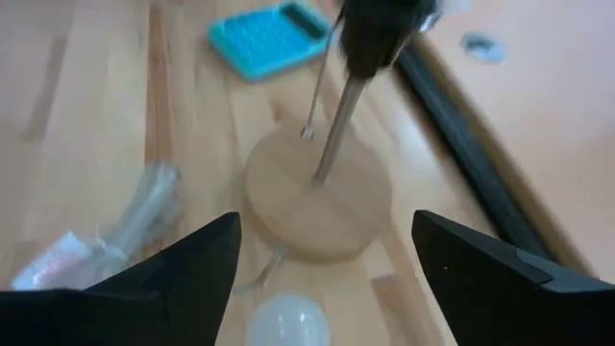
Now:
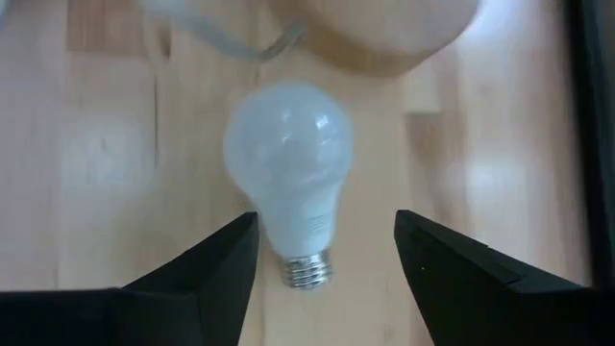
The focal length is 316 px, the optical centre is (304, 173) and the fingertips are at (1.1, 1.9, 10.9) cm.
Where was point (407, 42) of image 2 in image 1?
[351, 243]
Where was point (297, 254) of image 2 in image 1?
out of view
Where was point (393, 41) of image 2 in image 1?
[341, 245]
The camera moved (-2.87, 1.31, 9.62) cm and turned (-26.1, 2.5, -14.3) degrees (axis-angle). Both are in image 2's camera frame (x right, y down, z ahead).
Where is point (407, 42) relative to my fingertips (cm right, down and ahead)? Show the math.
Same point in image 1: (351, 243)
Lens distortion: small
Without the rotation = (351, 243) rotated by (26.1, -2.5, 14.3) degrees = (336, 106)
Parallax in x = 336 - 407 = -71 px
Pixels from centre = 336 - 304 = 32 px
Depth = (focal length * move right - pixels from centre * move ahead) / parallax = (316 * (-2.87) - 32 * 9.62) / (-71) = (-906.92 - 307.84) / (-71) = -1214.76 / (-71) = 17.1 cm
Right of the camera = (x - centre x) * depth / focal length = (407 - 304) * 17.1 / 316 = 5.6 cm
Down from the camera = (y - centre y) * depth / focal length = (42 - 173) * 17.1 / 316 = -7.1 cm
Offset = (right, down, depth) - fingertips = (5.6, -7.1, 17.1) - (1.1, 1.9, 10.9) = (4.5, -9.0, 6.2) cm
Between the fingers? no
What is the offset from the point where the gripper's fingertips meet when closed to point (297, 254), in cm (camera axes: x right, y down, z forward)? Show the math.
Same point in image 1: out of view, so can't triangulate
Depth ≈ 14.6 cm
Right of the camera = (x - centre x) * depth / focal length = (297 - 304) * 14.6 / 316 = -0.3 cm
Down from the camera = (y - centre y) * depth / focal length = (254 - 173) * 14.6 / 316 = 3.7 cm
Offset = (right, down, depth) - fingertips = (-0.3, 3.7, 14.6) - (1.1, 1.9, 10.9) = (-1.4, 1.8, 3.7) cm
Between the fingers? no
